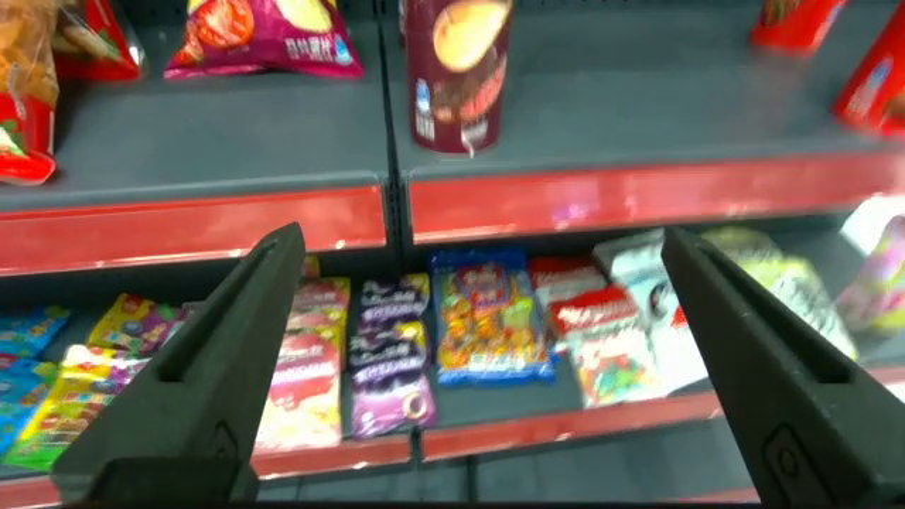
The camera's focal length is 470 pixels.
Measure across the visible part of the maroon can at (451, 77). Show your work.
True span ~ 6.1 cm
Endpoints: (407, 77), (504, 77)
Span in pixels = 504 - 407 = 97 px
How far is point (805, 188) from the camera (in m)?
0.350
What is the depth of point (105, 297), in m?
0.785
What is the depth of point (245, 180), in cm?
29.8
